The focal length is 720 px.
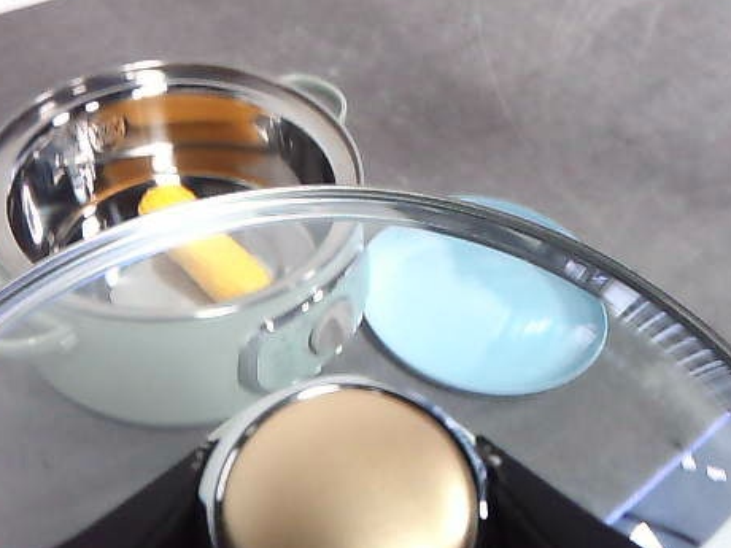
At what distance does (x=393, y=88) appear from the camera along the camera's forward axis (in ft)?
2.517

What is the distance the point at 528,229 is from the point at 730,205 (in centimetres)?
58.3

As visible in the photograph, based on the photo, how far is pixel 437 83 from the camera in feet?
2.559

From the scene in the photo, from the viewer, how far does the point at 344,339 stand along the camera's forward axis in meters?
0.454

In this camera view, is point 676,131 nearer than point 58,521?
No

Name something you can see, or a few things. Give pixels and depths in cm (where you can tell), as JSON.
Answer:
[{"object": "glass lid", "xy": [588, 278]}, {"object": "corn", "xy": [207, 253]}, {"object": "steamer", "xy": [143, 364], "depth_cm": 40.9}, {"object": "plate", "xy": [477, 307], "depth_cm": 57.2}]

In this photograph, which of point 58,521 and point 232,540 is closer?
point 232,540

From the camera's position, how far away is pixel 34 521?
0.437m

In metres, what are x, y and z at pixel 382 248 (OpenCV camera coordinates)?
(0.014, -0.021, 0.602)

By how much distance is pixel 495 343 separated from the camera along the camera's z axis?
549 mm

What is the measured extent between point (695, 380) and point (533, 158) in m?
0.563

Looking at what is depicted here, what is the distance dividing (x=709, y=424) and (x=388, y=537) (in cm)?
50.2

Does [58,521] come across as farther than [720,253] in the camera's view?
No

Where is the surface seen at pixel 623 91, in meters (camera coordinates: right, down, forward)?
(0.275, -0.194, 0.795)

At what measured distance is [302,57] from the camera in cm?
79.1

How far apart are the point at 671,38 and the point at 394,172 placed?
42.0 cm

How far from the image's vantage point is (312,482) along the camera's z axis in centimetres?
9.9

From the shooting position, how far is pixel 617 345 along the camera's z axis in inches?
22.19
